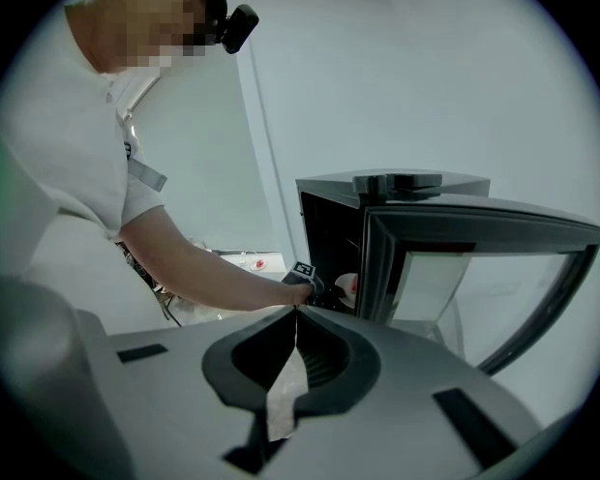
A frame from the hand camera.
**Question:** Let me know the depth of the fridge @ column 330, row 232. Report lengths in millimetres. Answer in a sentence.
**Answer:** The fridge @ column 330, row 232 lies at roughly 502 mm from the camera.

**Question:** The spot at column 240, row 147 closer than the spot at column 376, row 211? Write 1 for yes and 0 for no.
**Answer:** 0

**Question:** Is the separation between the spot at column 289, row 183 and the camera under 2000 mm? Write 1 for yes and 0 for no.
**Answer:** 1

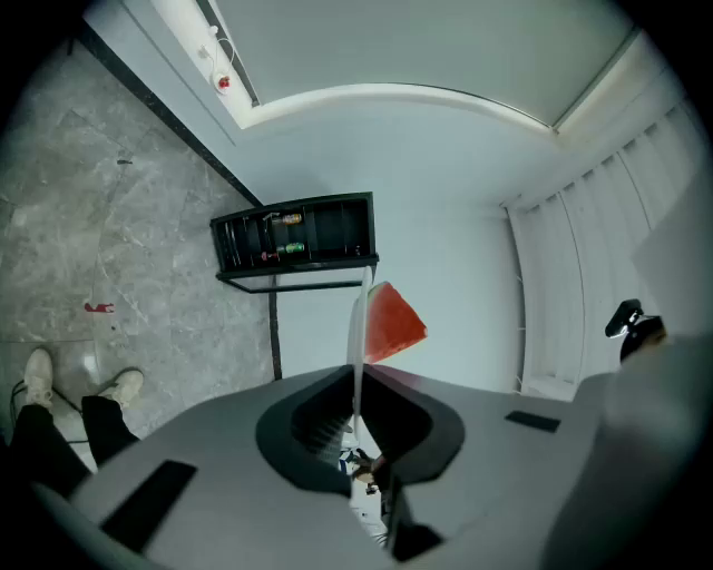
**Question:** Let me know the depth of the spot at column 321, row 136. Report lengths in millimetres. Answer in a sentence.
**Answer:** The spot at column 321, row 136 lies at roughly 777 mm from the camera.

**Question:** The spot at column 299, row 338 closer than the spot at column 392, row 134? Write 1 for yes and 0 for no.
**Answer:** 0

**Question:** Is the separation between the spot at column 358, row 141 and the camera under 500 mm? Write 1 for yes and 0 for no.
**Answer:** 0

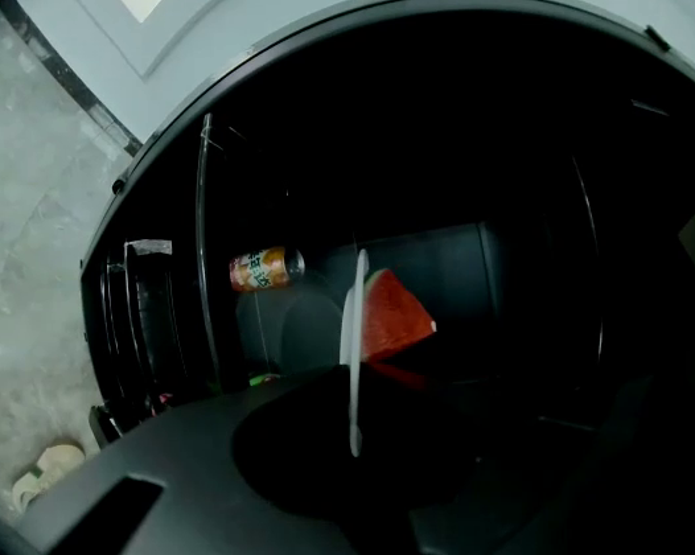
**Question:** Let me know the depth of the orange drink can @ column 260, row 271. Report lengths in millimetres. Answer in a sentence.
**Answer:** The orange drink can @ column 260, row 271 lies at roughly 274 mm from the camera.

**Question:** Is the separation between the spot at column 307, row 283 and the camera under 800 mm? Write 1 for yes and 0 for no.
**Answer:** 1

